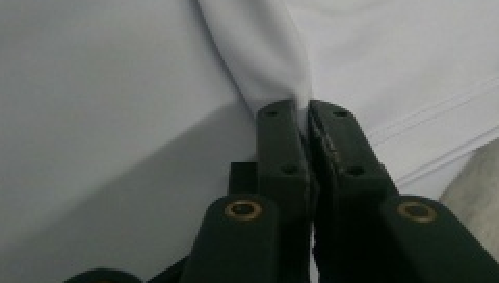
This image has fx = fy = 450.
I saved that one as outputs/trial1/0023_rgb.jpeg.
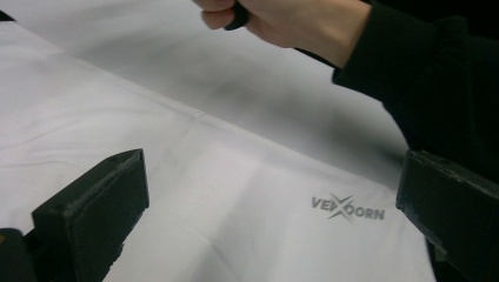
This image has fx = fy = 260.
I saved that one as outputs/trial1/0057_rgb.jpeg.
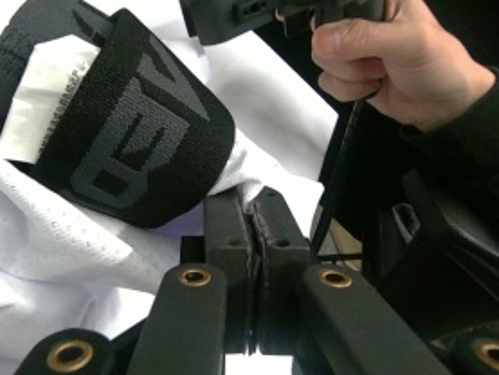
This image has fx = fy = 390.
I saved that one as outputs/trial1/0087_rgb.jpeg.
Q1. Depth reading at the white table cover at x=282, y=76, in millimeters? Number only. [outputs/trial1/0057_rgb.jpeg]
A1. 323

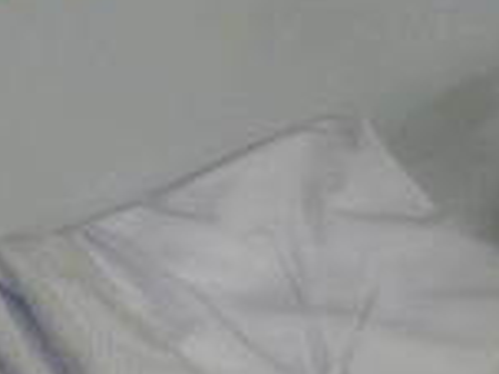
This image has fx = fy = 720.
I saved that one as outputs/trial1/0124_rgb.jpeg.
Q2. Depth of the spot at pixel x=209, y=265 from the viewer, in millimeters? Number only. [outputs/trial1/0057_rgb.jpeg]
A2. 153

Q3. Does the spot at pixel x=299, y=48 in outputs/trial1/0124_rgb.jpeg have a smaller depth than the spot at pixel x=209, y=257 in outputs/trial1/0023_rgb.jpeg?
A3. no

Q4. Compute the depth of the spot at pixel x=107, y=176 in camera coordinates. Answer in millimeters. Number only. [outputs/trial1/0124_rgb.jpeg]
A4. 258

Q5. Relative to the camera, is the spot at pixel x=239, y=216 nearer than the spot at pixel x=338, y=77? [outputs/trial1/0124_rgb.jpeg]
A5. yes

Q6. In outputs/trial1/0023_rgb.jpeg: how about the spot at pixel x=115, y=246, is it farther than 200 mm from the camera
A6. no

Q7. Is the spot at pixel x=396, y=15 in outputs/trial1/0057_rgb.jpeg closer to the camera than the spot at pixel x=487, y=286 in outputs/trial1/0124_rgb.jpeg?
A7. yes

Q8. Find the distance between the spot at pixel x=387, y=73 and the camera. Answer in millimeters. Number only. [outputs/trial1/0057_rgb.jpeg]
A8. 209

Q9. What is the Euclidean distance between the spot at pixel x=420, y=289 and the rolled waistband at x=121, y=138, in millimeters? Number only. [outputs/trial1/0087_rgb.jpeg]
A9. 338

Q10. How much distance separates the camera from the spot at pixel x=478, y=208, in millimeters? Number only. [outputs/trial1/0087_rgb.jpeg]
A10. 329

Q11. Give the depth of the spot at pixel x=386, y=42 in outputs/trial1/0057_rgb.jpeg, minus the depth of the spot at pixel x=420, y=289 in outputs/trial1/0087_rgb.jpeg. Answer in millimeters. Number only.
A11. -163

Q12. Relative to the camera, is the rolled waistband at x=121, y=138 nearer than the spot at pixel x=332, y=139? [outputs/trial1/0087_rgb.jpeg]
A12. yes

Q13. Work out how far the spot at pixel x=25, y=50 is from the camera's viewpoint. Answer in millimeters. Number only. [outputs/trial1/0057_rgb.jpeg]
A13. 224

